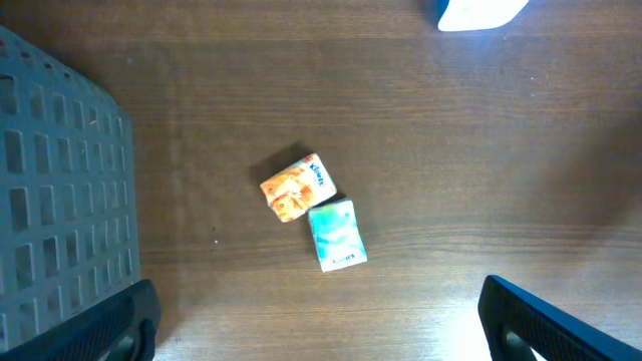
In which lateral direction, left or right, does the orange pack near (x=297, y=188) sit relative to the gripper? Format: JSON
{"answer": "left"}
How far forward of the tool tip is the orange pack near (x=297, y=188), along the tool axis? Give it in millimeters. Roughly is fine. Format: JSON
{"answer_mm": 262}
